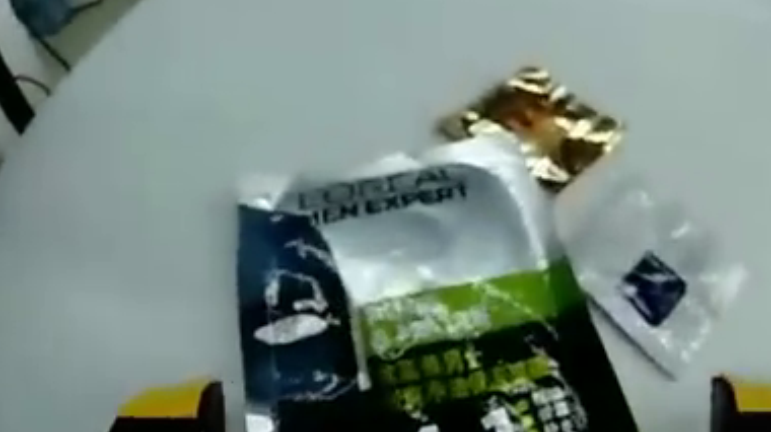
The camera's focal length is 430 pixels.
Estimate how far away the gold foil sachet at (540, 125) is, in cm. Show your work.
Actual span: about 6.4 cm
Endpoints: (479, 97), (602, 155)
Span in pixels = sqrt((602 - 479)^2 + (155 - 97)^2) = 136 px
Distance = focal length * actual span / span in pixels = 430 * 6.4 / 136 = 20.2 cm
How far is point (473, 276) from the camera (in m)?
0.144
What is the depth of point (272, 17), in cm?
26.0
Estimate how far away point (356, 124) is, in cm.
19.2
